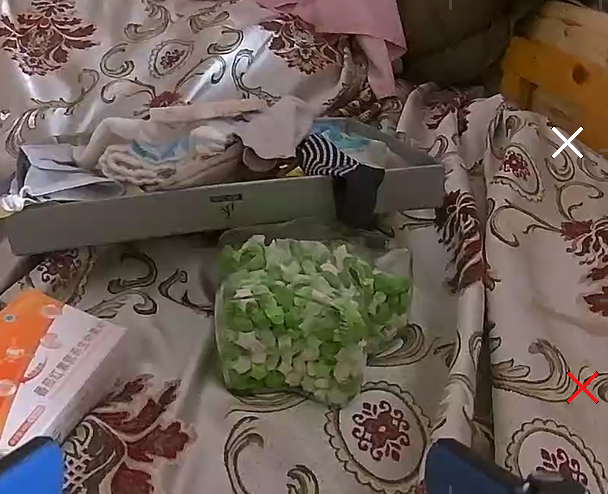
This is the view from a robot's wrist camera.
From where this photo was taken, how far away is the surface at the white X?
56.0 centimetres
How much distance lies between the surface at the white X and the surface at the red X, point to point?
33.4 centimetres
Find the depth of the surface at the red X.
31.7 centimetres
